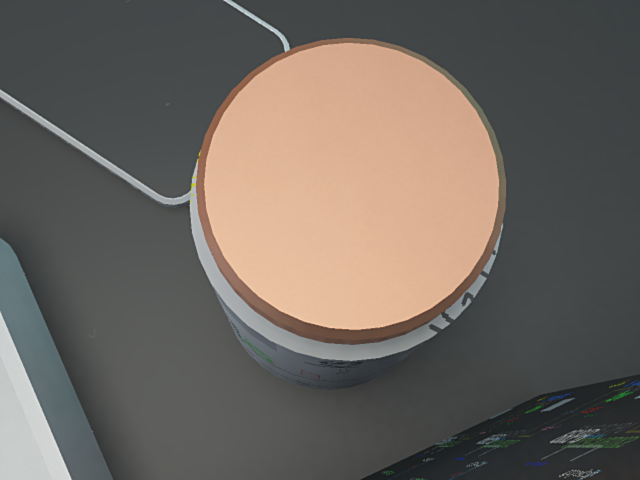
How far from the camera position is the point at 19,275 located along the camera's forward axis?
36.6cm

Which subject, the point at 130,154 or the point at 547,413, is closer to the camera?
the point at 547,413

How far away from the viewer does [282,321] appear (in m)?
0.23

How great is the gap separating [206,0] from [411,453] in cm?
18.1

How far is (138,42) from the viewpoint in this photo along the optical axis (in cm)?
38.6

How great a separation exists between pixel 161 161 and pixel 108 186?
23 millimetres

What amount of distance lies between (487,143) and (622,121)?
0.18m

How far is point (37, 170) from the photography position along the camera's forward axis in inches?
15.14

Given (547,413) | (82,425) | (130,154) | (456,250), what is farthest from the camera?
(130,154)

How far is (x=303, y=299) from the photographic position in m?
0.22

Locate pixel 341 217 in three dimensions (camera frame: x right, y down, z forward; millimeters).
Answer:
(5, -5, 228)

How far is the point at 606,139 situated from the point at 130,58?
17.9 cm

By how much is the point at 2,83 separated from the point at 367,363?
198mm

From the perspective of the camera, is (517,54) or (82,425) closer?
(82,425)

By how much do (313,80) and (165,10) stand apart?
6.79 inches

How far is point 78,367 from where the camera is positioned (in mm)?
371

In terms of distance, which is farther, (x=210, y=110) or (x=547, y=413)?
(x=210, y=110)

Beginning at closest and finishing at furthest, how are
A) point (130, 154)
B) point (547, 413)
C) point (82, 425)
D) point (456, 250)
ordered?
point (456, 250) → point (547, 413) → point (82, 425) → point (130, 154)

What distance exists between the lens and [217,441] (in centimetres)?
36.8

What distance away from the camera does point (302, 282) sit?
0.23 m

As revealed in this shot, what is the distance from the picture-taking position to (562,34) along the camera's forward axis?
40.1cm

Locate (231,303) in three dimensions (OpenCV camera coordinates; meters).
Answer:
(-0.020, 0.015, 0.242)

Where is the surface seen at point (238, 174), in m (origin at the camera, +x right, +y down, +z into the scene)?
(-0.018, -0.014, 0.229)
